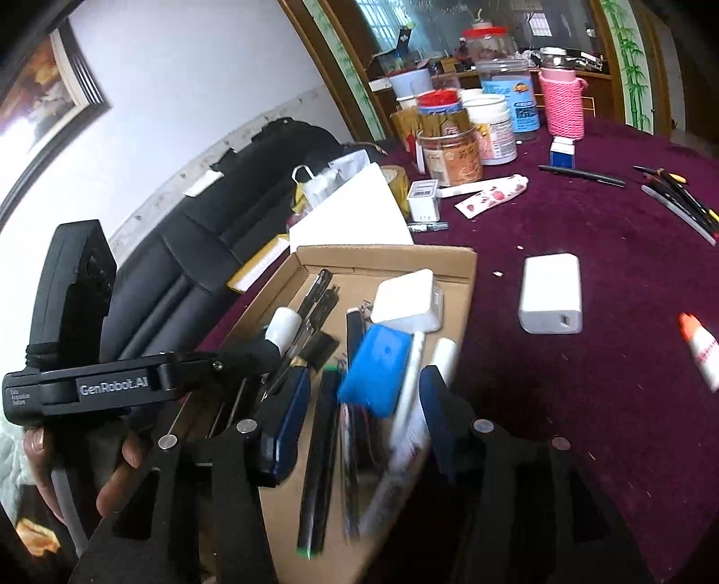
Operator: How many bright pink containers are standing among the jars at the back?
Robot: There is one bright pink container.
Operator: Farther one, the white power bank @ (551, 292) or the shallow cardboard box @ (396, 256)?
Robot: The shallow cardboard box.
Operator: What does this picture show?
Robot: It shows a hand-held gripper reaching over a box of pens next to a cloth-covered table in a room with a sofa.
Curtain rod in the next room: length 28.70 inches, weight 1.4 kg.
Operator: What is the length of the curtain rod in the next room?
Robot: 28.70 inches
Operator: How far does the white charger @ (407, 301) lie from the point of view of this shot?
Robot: 20.2 cm.
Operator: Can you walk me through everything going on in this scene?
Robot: A black gripper is held over an open cardboard box full of pens, with a bright blue item and a white block among them. The box is beside a table with a dark purple cloth, where more pens, a white block and a group of jars are laid out. A black leather sofa and a framed picture on a pale wall are on the left.
